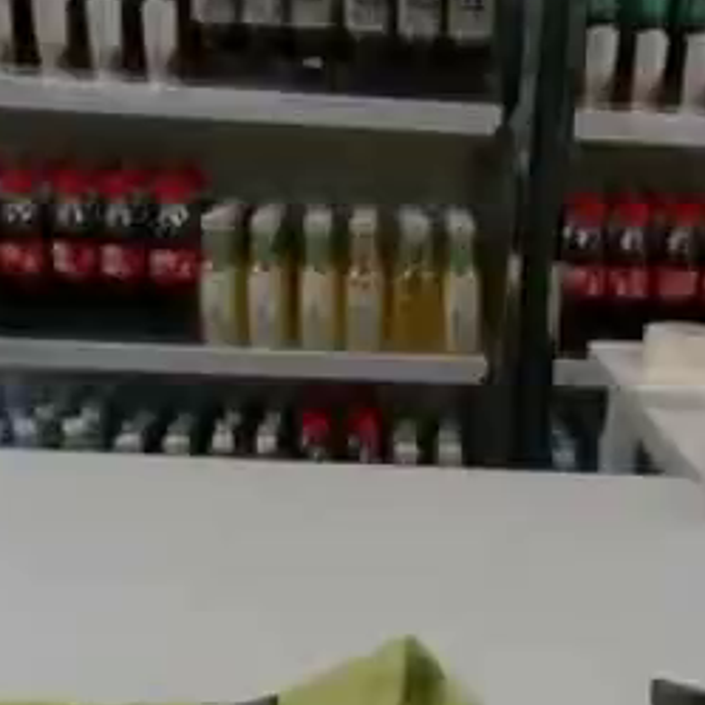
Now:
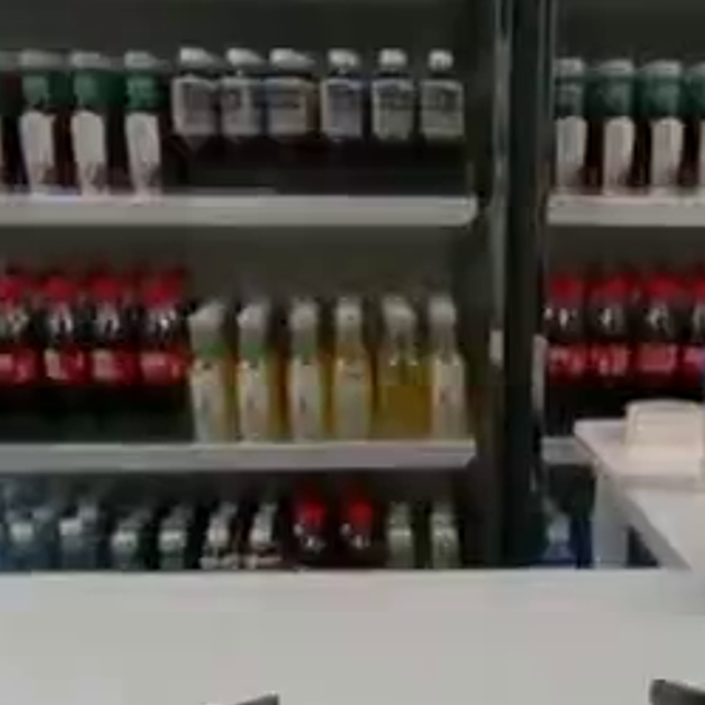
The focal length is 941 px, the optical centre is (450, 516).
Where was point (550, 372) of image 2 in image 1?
[567, 292]
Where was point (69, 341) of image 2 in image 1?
[78, 234]
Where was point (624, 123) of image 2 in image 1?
[657, 35]
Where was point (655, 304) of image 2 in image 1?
[677, 227]
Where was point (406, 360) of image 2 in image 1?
[420, 272]
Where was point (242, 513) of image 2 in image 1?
[247, 421]
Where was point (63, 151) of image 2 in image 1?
[77, 32]
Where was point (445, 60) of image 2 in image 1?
out of view
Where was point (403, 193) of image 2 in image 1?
[427, 98]
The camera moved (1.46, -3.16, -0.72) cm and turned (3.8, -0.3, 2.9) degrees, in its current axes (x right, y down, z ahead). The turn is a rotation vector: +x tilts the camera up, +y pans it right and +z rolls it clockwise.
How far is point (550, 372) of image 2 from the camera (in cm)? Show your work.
Same point in image 1: (567, 292)
Lens distortion: small
Corrected for the turn = (567, 292) rotated by (-3.8, 0.3, -2.9) degrees = (561, 351)
Shift in y = 351 - 372 = -21 px
Pixels from centre = 351 - 516 = -165 px
Depth = (focal length * move down - pixels from centre * move ahead) / shift = (941 * (-3.16) - (-165) * (-0.72)) / (-21) = (-2973.56 - 118.8) / (-21) = -3092.36 / (-21) = 147.3 cm
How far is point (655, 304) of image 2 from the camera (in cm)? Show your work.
Same point in image 1: (677, 227)
Lens distortion: small
Corrected for the turn = (677, 227) rotated by (-3.8, 0.3, -2.9) degrees = (665, 283)
Shift in y = 283 - 304 = -21 px
Pixels from centre = 283 - 516 = -233 px
Depth = (focal length * move down - pixels from centre * move ahead) / shift = (941 * (-3.16) - (-233) * (-0.72)) / (-21) = (-2973.56 - 167.76) / (-21) = -3141.32 / (-21) = 149.6 cm
